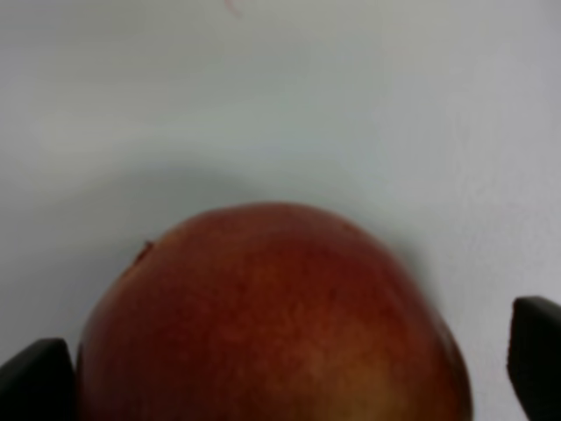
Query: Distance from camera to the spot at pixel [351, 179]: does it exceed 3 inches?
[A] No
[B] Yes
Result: [B] Yes
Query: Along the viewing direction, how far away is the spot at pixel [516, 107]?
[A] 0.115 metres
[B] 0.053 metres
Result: [A] 0.115 metres
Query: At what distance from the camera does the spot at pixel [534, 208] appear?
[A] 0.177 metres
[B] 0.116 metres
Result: [B] 0.116 metres
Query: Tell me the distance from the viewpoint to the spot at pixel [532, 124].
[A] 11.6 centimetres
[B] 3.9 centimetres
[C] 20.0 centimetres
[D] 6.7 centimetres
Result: [A] 11.6 centimetres
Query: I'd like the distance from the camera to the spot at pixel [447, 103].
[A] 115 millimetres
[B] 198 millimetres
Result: [A] 115 millimetres
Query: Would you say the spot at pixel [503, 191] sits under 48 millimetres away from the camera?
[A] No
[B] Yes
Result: [A] No
